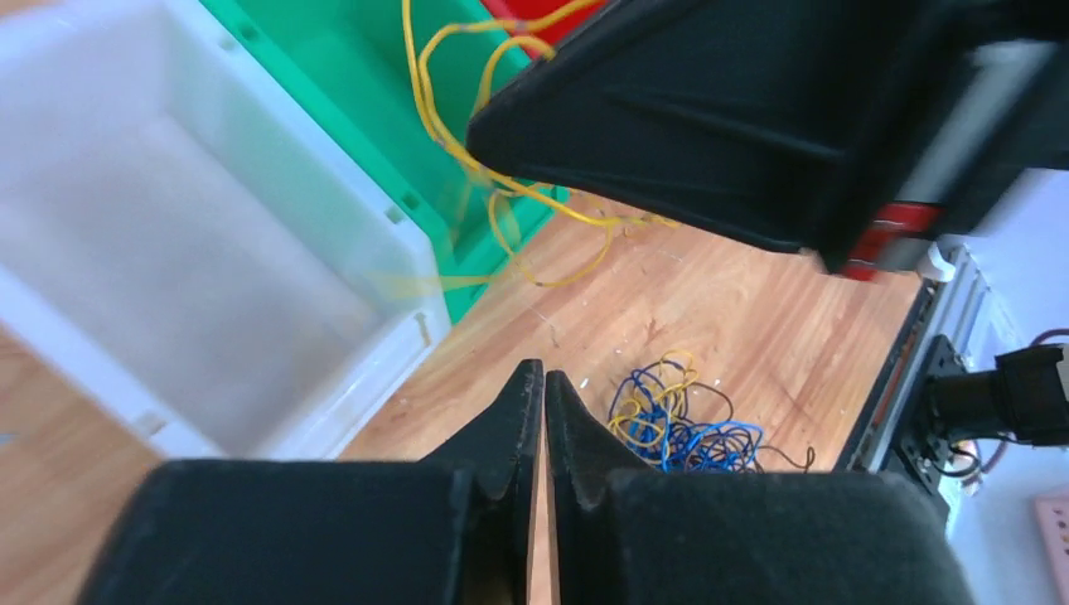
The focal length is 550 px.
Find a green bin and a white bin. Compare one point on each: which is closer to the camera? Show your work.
Green bin: pixel (324, 44), depth ≈ 31.4 cm
White bin: pixel (202, 233), depth ≈ 25.5 cm
Depths: 25.5 < 31.4
Answer: white bin
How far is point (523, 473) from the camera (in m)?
0.076
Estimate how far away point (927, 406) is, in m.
0.560
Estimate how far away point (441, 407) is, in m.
0.297
